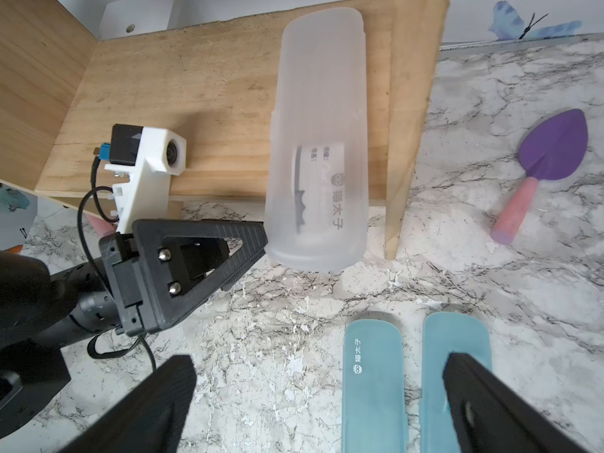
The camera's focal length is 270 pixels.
The gap between the jaw tips and the teal case at [374, 425] is about 30.5 cm.
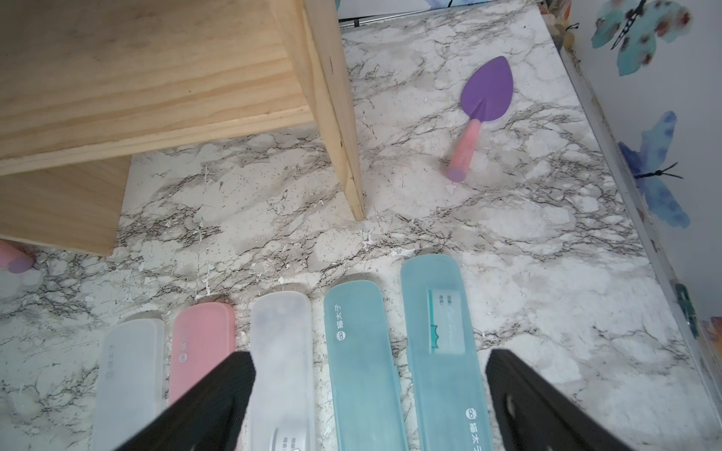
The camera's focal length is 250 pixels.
The gap between the jaw tips and the teal case at [364, 373] is about 23.2 cm.
